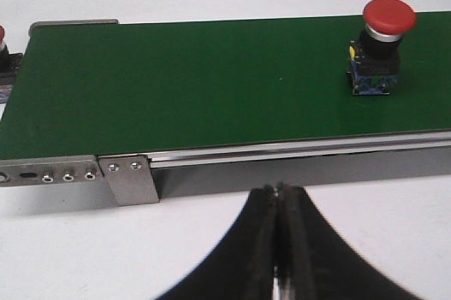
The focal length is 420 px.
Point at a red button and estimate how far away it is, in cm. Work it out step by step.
Position in the image: (390, 16)
Opposite edges: (363, 16), (415, 16)
Apparent size = 415 - 363 = 52 px
Actual size ≈ 3.8 cm
Depth = focal length · actual size / apparent size = 420 · 3.8 / 52 = 30.7 cm
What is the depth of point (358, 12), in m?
0.54
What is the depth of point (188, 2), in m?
0.54
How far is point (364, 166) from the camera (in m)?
0.39
